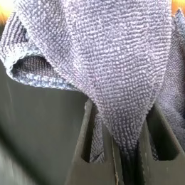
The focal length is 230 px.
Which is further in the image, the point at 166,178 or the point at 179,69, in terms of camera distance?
the point at 179,69

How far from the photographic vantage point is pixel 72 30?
0.08 m

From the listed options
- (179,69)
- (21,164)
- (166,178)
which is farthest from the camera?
(21,164)

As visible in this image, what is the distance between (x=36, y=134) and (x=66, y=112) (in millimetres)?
38

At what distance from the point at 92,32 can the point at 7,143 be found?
0.19 metres

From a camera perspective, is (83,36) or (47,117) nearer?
(83,36)

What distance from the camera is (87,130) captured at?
3.44 inches

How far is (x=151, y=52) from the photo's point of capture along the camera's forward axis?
3.08 inches

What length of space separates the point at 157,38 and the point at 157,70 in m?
0.01

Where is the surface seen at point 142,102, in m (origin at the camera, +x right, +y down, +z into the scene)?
(0.018, 0.004, 0.080)

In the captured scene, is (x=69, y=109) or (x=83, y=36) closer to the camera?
(x=83, y=36)

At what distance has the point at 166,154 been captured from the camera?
8.1 centimetres

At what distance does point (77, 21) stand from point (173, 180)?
56 mm

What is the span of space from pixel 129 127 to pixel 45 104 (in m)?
0.17

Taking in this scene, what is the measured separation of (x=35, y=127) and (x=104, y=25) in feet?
0.61

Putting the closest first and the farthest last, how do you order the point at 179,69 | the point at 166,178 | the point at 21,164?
1. the point at 166,178
2. the point at 179,69
3. the point at 21,164

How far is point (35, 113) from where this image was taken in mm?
239

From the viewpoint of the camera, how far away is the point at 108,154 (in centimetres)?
7.6

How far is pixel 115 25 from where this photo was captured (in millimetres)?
73

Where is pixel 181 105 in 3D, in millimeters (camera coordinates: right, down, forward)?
(41, 6, 106)

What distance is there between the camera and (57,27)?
0.08m

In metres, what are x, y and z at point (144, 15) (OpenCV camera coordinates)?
(0.017, -0.025, 0.075)

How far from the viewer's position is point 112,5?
0.07 m
